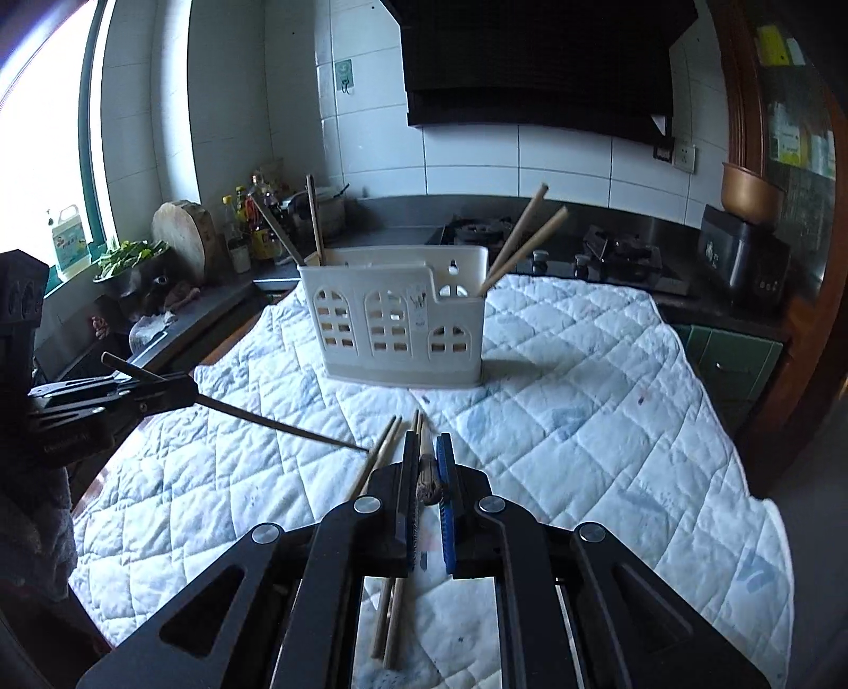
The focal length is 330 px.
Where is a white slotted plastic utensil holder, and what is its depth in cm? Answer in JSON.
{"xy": [396, 317], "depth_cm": 32.4}
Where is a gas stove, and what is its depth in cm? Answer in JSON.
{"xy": [602, 257], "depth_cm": 74.6}
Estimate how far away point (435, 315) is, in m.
0.316
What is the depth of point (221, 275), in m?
0.867
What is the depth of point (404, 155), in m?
0.997
